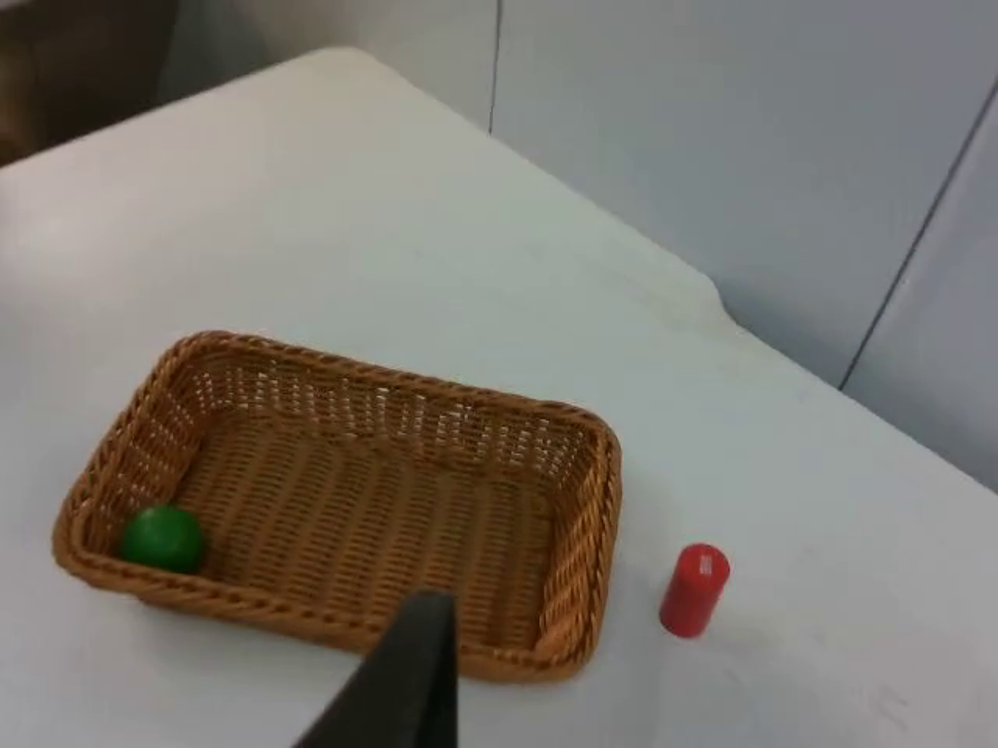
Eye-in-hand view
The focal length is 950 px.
Operator: Cutting the photo along a vertical line between the red cylinder at [702, 572] and the green ball at [164, 538], which half, left or right, would the green ball at [164, 538] end up in?
Robot: left
Operator: Should the robot plan a narrower path for the red cylinder at [702, 572] than for the wicker basket at [348, 483]?
Robot: yes
Operator: To shrink the gap between the green ball at [164, 538] and the red cylinder at [702, 572], which way in the picture should the green ball at [164, 538] be slid, left or right?
Robot: right
Operator: To centre the wicker basket at [348, 483] in the photo, should the wicker basket at [348, 483] be slid left or right, as seen from the camera?
Robot: right
Operator: Would a photo of the wicker basket at [348, 483] taken from the same distance as one of the red cylinder at [702, 572] show it smaller?
Robot: no
